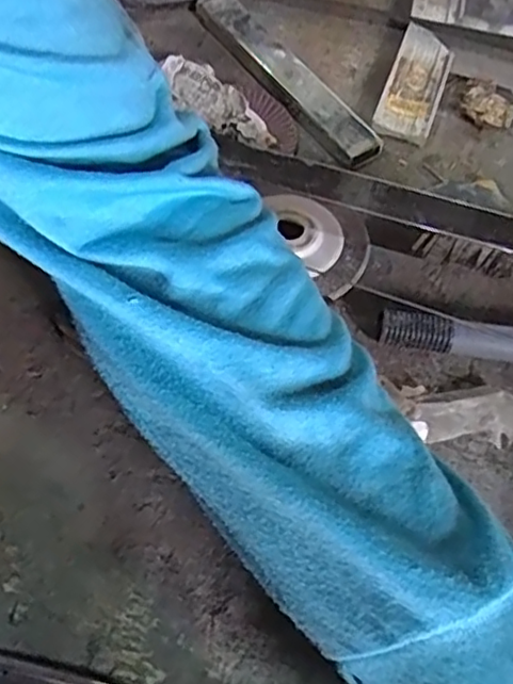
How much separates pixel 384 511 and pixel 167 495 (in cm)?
12.9

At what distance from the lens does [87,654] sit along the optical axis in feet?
0.89

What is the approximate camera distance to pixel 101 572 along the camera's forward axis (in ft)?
0.94

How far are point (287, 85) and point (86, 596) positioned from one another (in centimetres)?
31.4

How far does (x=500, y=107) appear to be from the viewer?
0.42 metres

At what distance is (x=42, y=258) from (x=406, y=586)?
0.17 m

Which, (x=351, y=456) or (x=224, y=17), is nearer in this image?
(x=351, y=456)

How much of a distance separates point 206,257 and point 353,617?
0.420 feet

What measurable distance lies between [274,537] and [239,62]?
1.102ft

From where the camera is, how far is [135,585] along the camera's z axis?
0.28m

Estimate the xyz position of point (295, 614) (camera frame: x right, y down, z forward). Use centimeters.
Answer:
(1.3, 9.2, 22.0)

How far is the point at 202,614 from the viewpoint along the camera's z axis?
11.01 inches

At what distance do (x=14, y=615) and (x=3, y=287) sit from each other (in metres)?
0.17

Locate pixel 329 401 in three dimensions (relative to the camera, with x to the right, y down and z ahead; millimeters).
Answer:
(24, 19, 214)

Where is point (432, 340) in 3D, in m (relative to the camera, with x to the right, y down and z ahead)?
(0.090, -0.001, 0.336)

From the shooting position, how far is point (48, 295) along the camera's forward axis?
1.145 ft

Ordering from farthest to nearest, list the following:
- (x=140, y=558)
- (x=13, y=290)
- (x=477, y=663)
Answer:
1. (x=13, y=290)
2. (x=140, y=558)
3. (x=477, y=663)

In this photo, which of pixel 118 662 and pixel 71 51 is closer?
pixel 71 51

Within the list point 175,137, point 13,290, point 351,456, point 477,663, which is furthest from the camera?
point 13,290

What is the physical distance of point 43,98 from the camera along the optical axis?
0.743ft

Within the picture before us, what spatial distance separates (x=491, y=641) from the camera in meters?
0.18

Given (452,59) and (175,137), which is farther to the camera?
(452,59)

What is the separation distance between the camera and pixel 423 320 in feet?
1.09
